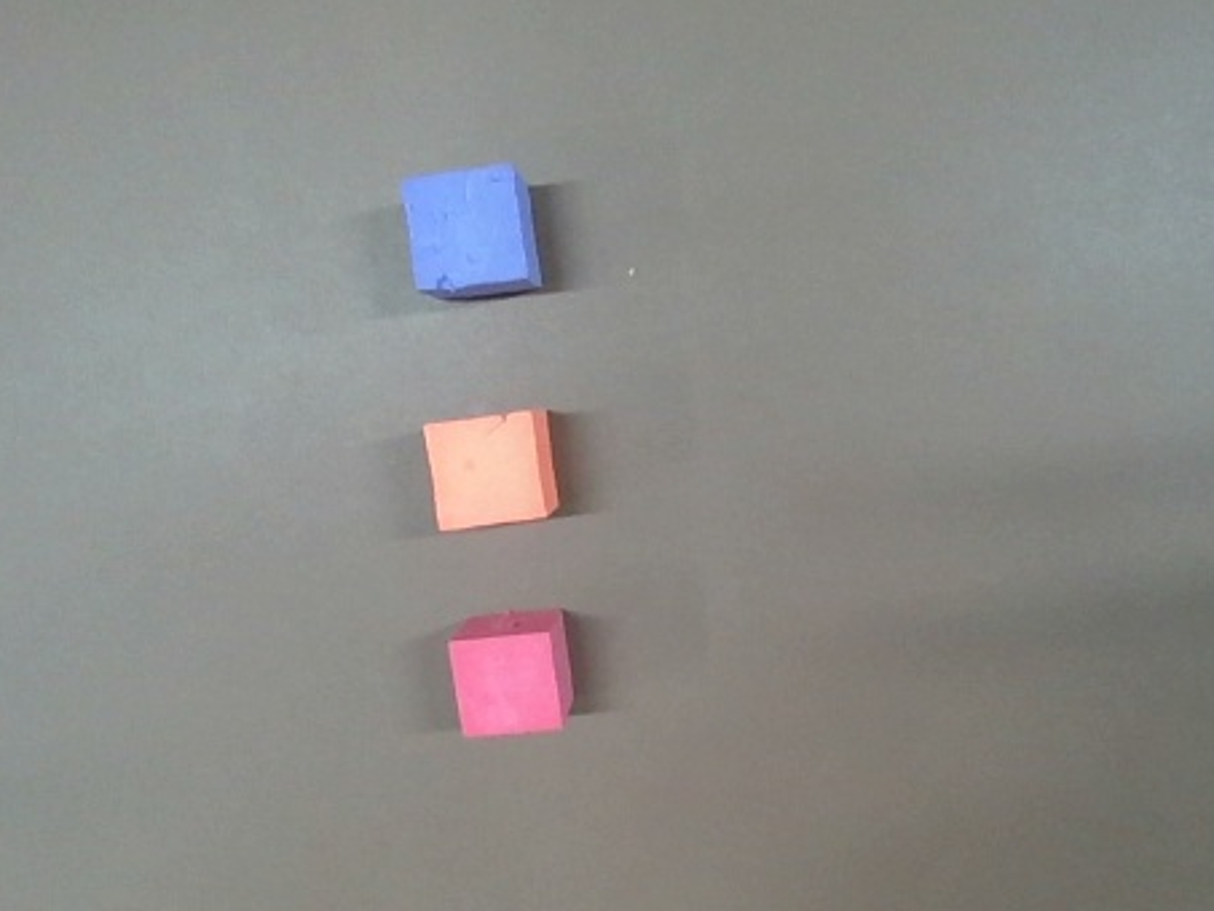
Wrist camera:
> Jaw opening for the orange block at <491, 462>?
It's about 66 millimetres across.
